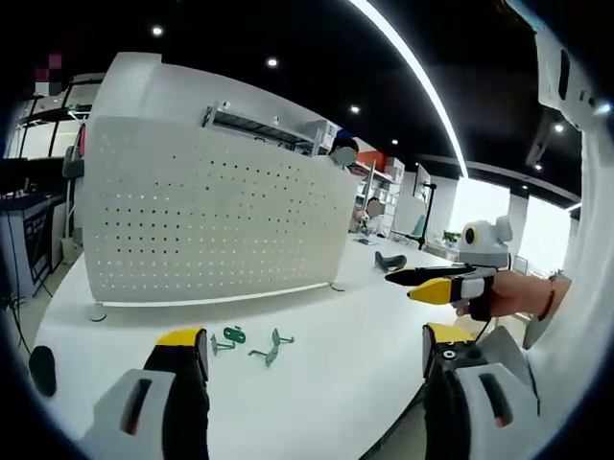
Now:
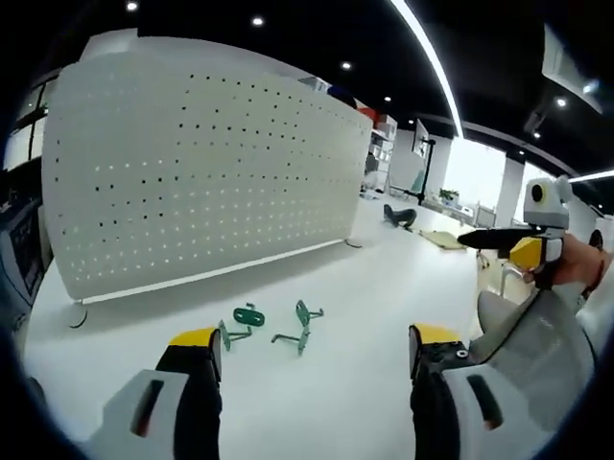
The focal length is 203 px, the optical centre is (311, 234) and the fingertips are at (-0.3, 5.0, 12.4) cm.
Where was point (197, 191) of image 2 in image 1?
[202, 225]
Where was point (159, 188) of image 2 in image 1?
[172, 219]
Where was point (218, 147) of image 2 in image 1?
[221, 192]
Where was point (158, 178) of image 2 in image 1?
[171, 212]
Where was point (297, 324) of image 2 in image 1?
[271, 346]
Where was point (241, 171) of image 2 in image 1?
[240, 213]
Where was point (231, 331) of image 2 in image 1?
[219, 342]
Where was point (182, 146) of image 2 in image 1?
[191, 187]
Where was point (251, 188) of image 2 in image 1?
[248, 228]
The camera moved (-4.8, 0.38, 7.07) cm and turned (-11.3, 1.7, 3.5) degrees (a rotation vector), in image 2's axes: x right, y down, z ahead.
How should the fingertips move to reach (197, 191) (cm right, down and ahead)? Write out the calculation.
Match in image 1: (202, 225)
Lens distortion: too large to triangulate
Depth by eye: about 26.8 cm
Right of the camera: about -17.3 cm
Down from the camera: about -6.6 cm
From the fingertips = (right, down, depth) - fingertips = (-17.3, -6.6, 26.8) - (-0.3, 5.0, 12.4) = (-17.0, -11.6, 14.4) cm
Between the fingers? no
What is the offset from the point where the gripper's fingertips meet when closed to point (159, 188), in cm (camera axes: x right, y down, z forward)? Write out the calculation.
Match in image 1: (172, 219)
Lens distortion: too large to triangulate
Depth by eye: about 22.3 cm
Right of the camera: about -21.4 cm
Down from the camera: about -6.5 cm
From the fingertips = (right, down, depth) - fingertips = (-21.4, -6.5, 22.3) - (-0.3, 5.0, 12.4) = (-21.1, -11.5, 9.9) cm
Between the fingers? no
